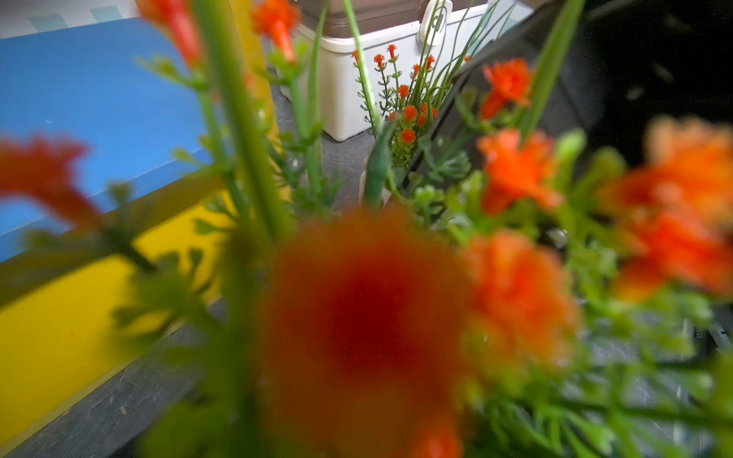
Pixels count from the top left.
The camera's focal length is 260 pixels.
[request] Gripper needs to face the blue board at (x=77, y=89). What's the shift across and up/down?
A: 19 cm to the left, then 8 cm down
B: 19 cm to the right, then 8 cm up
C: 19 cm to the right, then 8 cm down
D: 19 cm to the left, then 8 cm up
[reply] D
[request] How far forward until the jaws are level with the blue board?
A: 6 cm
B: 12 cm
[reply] B
